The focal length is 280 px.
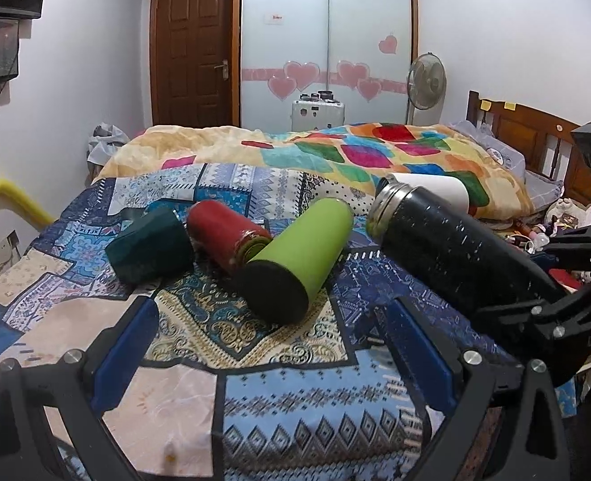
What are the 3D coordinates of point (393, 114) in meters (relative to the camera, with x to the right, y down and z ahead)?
(0.860, -1.052, 2.064)

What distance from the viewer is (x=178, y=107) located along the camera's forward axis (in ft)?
7.577

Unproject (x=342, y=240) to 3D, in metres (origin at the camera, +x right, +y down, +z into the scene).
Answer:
(0.051, 0.000, 0.292)

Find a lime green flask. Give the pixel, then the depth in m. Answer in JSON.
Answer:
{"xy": [301, 256], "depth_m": 0.224}

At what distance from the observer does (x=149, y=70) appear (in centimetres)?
202.2

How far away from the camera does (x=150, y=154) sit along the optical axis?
0.670m

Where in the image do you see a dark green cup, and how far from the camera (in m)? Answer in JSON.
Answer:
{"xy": [149, 251], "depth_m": 0.245}

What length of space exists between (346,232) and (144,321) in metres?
0.247

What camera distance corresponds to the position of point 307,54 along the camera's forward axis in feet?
5.739

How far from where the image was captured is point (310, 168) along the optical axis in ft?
2.088

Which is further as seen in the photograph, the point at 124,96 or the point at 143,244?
the point at 124,96

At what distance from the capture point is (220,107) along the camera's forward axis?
238.2 centimetres

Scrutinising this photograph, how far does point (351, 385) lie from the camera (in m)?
0.176

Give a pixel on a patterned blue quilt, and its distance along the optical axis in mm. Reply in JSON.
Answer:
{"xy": [281, 383], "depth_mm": 174}

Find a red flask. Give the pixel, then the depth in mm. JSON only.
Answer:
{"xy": [223, 236], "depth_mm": 265}

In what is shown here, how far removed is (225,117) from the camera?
96.26 inches

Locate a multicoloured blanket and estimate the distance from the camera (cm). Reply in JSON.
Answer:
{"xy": [362, 151], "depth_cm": 84.5}

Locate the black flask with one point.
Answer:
(451, 249)

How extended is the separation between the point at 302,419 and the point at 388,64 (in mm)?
2415

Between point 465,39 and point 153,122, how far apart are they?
2848mm

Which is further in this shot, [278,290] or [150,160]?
[150,160]

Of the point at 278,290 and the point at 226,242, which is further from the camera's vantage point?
the point at 226,242

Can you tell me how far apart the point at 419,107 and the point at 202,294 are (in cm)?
192.8
